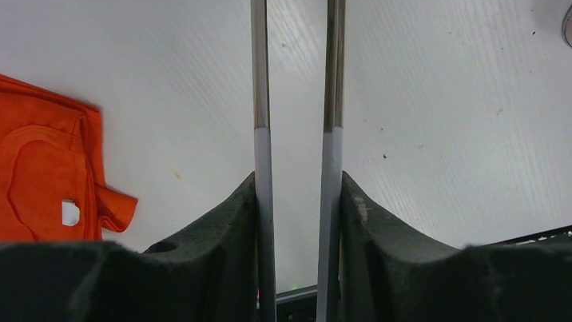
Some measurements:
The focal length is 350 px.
Distance, please: fingertips to the metal tweezers at 335,146.
Answer: roughly 4.3 cm
